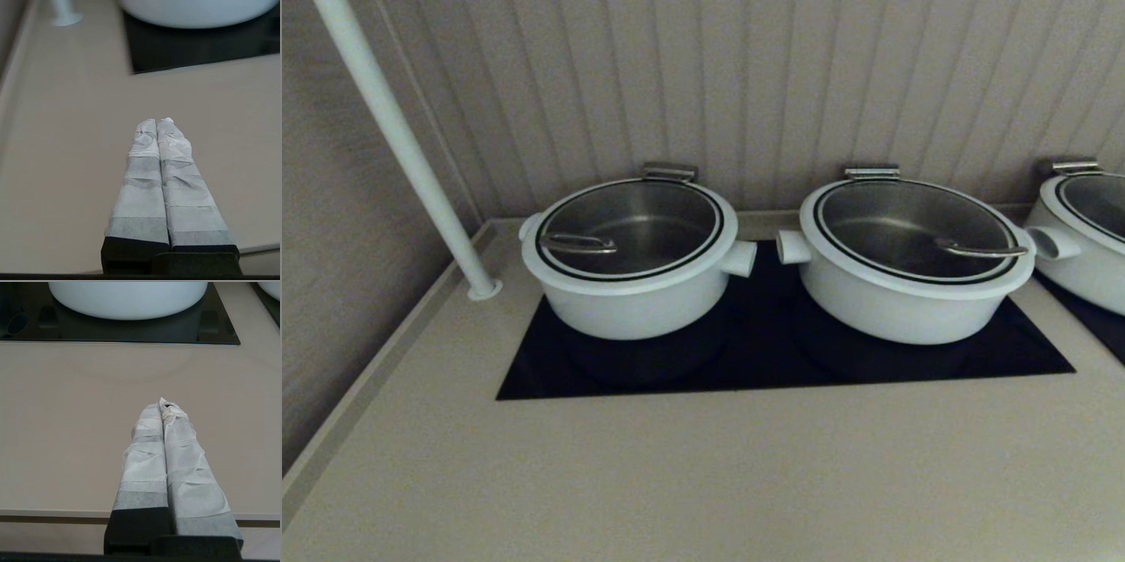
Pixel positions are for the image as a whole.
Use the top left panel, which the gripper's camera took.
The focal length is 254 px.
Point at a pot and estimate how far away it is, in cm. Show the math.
Pixel: (196, 12)
Edges: (130, 14), (262, 14)
Span in the image = 262 - 130 = 132 px
Real span ≈ 24.1 cm
Distance = focal length × real span / span in the image = 254 × 24.1 / 132 = 46.4 cm
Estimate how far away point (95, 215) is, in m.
0.26
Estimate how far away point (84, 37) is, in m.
0.47
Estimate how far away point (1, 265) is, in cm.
24.3
